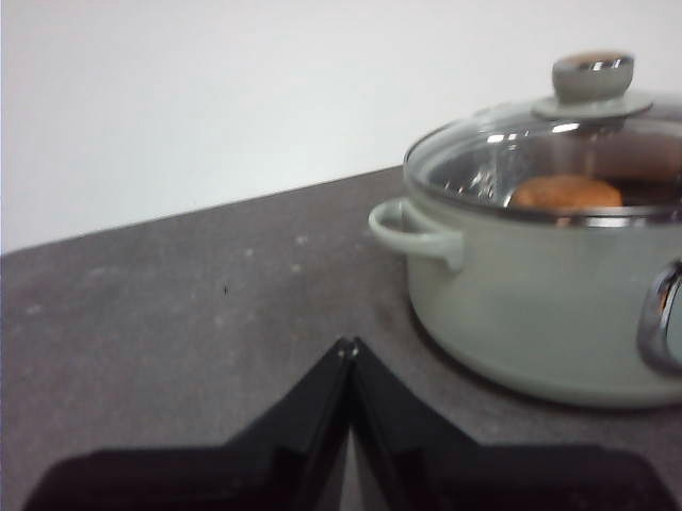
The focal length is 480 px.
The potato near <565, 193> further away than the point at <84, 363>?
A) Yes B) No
B
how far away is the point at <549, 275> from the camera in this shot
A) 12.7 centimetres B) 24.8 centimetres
B
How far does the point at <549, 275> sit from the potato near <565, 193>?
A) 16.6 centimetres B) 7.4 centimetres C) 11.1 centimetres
C
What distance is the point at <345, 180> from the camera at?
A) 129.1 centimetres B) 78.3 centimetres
B
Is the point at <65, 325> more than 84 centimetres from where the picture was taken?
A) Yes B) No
B
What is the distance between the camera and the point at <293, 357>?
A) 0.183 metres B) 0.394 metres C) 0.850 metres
B
